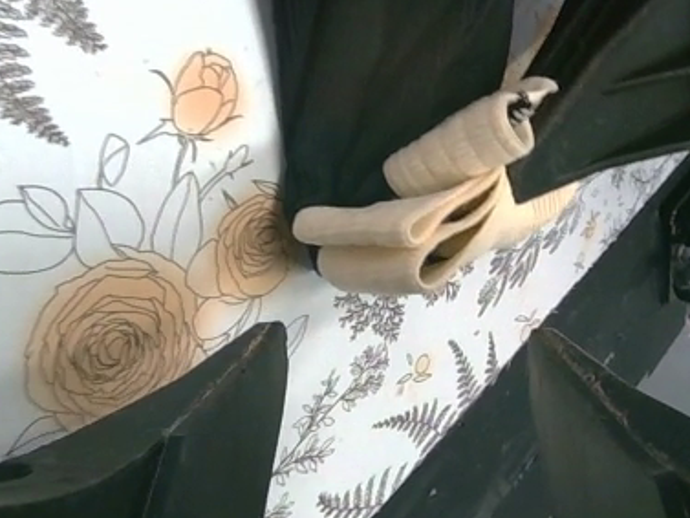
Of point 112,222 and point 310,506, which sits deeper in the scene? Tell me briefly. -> Comparing point 310,506 and point 112,222, the more distant object is point 310,506.
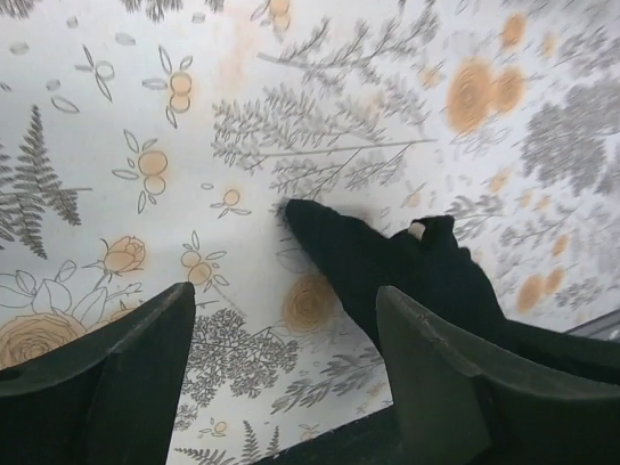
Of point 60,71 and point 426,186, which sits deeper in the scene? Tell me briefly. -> Comparing point 426,186 and point 60,71, the more distant object is point 426,186.
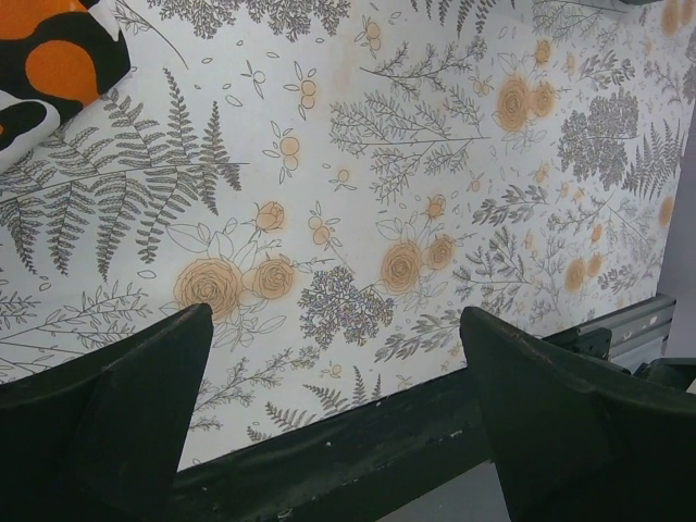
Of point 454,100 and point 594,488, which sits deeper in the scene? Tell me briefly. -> Comparing point 594,488 and point 454,100, the more distant object is point 454,100.
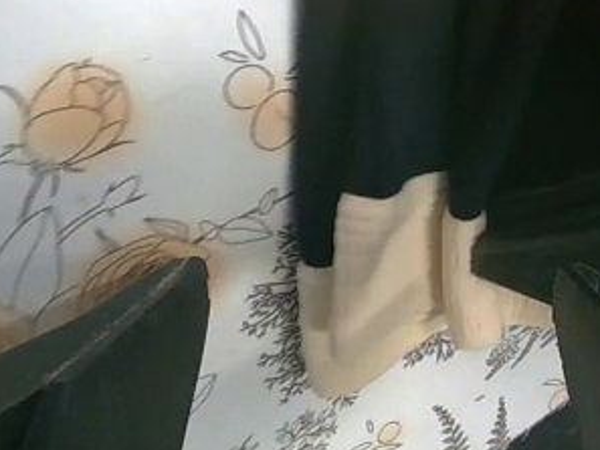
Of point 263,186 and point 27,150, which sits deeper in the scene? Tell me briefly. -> Comparing point 27,150 and point 263,186, the more distant object is point 263,186.
